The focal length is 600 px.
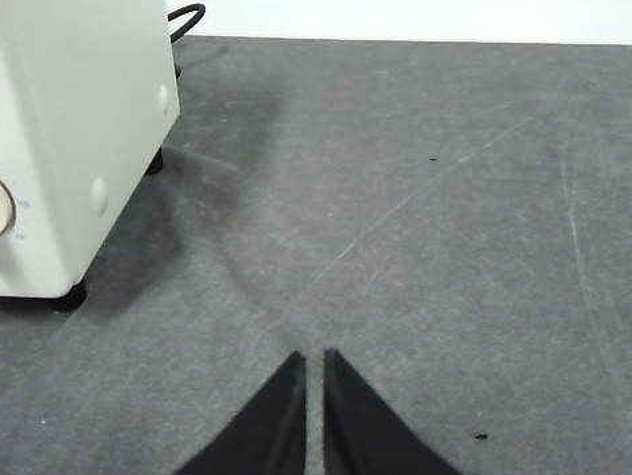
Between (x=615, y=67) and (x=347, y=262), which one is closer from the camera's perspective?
(x=347, y=262)

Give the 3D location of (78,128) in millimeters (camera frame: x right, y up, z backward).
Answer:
(-105, 48, -266)

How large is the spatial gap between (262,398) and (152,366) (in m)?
0.19

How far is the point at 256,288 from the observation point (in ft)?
1.05

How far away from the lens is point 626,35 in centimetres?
63.0

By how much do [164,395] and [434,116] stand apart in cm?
33.7

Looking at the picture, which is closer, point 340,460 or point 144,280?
point 340,460

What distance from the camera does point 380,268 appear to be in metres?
0.34

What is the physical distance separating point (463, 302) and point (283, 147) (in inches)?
7.89

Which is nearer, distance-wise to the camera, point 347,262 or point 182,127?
point 347,262

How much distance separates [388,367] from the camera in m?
0.28

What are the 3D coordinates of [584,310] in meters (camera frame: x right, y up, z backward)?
(0.137, -0.037, -0.309)

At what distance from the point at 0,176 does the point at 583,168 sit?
369mm

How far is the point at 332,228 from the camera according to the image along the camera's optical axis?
0.37 m

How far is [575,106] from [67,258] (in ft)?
1.44

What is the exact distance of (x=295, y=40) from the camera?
66.8 cm

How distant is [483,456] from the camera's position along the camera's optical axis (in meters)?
0.24

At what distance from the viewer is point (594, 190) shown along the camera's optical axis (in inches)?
16.00

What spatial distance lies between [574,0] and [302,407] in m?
0.64

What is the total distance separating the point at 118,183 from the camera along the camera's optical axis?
31.5cm

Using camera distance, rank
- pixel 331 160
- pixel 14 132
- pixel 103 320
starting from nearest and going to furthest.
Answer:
1. pixel 14 132
2. pixel 103 320
3. pixel 331 160

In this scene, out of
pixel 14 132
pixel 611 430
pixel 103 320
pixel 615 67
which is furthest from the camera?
pixel 615 67

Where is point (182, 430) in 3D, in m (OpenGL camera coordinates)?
(-0.055, -0.079, -0.248)
